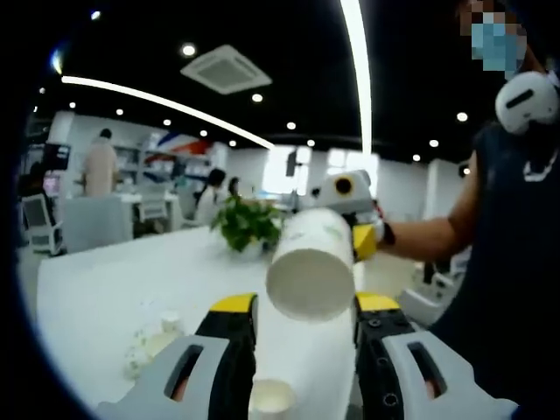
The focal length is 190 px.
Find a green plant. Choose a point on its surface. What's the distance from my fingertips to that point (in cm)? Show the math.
Where the fingertips would meet: pixel (295, 287), depth ≈ 12.4 cm
Green plant: pixel (243, 222), depth ≈ 77.7 cm
Forward = object depth - fingertip depth = 77.7 - 12.4 = 65.3 cm
Right of the fingertips ≈ -23.7 cm
Down from the fingertips ≈ -1.9 cm
Total distance = √(forward² + right² + down²) = √(65.3² + (-23.7)² + (-1.9)²) = 69.5 cm
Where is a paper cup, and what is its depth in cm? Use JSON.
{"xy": [310, 279], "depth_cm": 9.9}
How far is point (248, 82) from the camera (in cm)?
196.5
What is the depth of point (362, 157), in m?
5.433
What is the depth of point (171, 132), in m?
4.198
